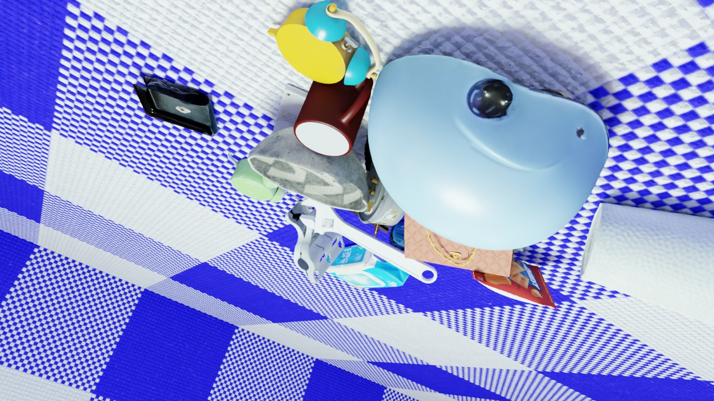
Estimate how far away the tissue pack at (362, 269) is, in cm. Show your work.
Endpoints: (341, 251), (402, 285)
Actual size ~ 15.6 cm
Size in pixels = sqrt((402 - 341)**2 + (285 - 251)**2) = 70 px
Focal length ~ 510 px
Distance = focal length * actual size / size in pixels = 510 * 15.6 / 70 = 113.7 cm
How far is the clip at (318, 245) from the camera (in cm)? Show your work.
Endpoints: (286, 215), (333, 261)
Actual size ~ 12.8 cm
Size in pixels = sqrt((333 - 286)**2 + (261 - 215)**2) = 66 px
Distance = focal length * actual size / size in pixels = 510 * 12.8 / 66 = 98.9 cm
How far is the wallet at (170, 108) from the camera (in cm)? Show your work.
Endpoints: (134, 90), (215, 116)
Actual size ~ 12.8 cm
Size in pixels = sqrt((215 - 134)**2 + (116 - 90)**2) = 85 px
Distance = focal length * actual size / size in pixels = 510 * 12.8 / 85 = 76.8 cm
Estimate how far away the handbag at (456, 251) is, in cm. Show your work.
Endpoints: (404, 234), (510, 270)
Actual size ~ 18.0 cm
Size in pixels = sqrt((510 - 404)**2 + (270 - 234)**2) = 112 px
Distance = focal length * actual size / size in pixels = 510 * 18.0 / 112 = 82.0 cm
